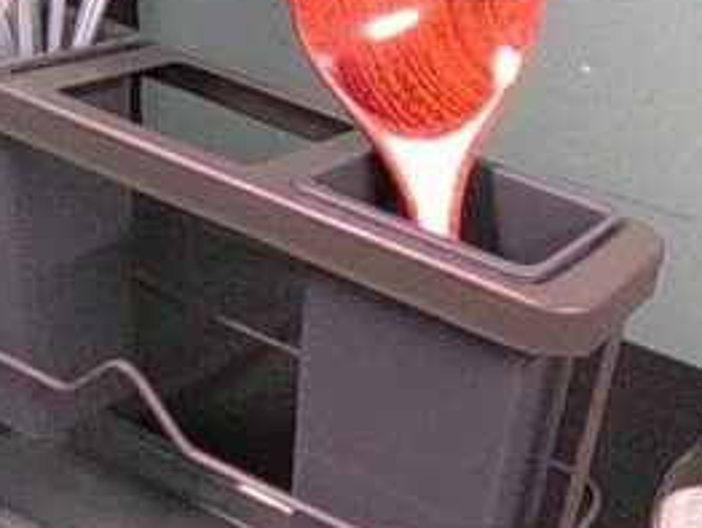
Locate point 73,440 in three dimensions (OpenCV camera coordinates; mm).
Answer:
(-98, 64, 396)

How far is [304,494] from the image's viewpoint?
28.6 cm

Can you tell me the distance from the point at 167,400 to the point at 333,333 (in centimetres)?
20.4

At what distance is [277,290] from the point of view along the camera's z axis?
21.72 inches

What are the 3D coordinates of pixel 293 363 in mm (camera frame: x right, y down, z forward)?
(-25, 45, 484)

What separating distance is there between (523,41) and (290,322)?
28.3 cm

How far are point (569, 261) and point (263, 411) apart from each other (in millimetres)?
242

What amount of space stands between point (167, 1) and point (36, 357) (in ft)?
2.31

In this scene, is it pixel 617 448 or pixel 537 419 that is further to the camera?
pixel 617 448

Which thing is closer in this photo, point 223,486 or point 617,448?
point 223,486

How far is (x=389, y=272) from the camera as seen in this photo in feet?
0.76

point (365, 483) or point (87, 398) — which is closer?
point (365, 483)

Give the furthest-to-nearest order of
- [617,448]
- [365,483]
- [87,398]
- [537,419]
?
[617,448] > [87,398] > [365,483] > [537,419]

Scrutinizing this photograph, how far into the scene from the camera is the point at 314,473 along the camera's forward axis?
0.28 metres

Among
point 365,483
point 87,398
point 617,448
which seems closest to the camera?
point 365,483

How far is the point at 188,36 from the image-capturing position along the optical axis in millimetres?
994

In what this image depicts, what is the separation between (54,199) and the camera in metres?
0.32

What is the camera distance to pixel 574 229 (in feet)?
0.85

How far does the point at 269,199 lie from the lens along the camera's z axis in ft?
0.80

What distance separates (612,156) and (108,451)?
536mm

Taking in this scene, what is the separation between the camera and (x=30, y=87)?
0.28m

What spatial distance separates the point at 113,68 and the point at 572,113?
1.885 ft

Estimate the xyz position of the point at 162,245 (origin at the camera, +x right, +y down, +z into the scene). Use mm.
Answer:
(-96, -8, 586)
